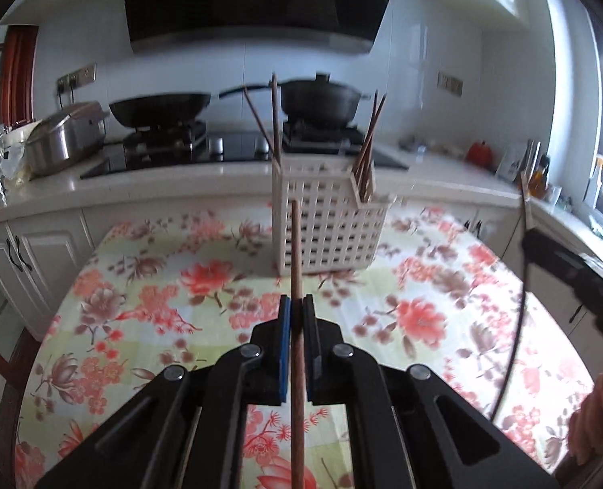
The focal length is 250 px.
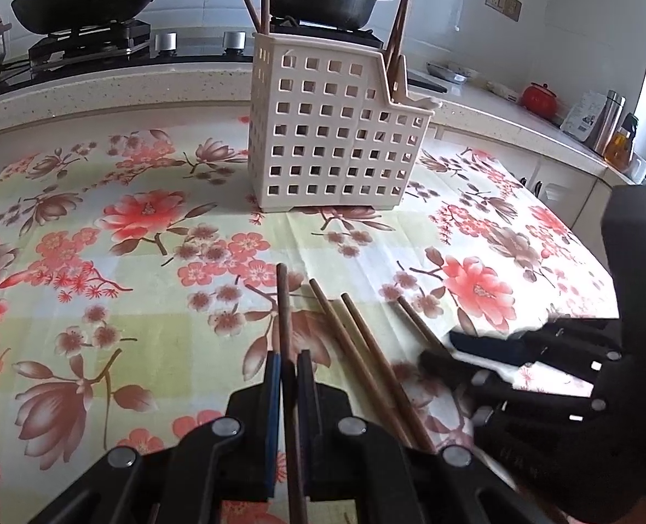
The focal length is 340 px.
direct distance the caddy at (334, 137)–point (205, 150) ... 19.0 centimeters
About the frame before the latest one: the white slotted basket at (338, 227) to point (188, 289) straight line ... 21.2 centimeters
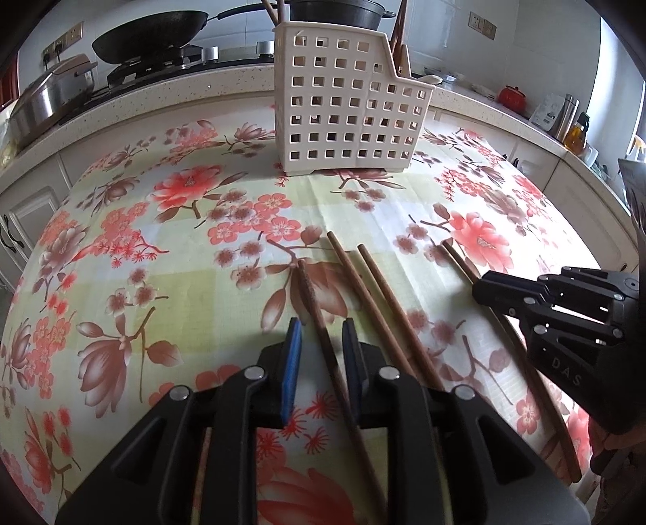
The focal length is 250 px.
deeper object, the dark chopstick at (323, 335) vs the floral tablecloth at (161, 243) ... the floral tablecloth
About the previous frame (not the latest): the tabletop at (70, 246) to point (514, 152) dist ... 69.7 centimeters
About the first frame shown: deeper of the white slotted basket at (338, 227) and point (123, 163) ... point (123, 163)
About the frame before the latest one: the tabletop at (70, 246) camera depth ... 21.4 centimeters
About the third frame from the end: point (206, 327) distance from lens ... 25.6 centimeters
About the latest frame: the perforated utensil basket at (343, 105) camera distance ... 18.3 centimeters
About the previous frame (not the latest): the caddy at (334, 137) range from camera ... 25.8 centimeters
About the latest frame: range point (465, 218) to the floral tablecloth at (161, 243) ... 27.7 centimeters
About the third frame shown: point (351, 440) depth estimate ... 9.8 centimeters
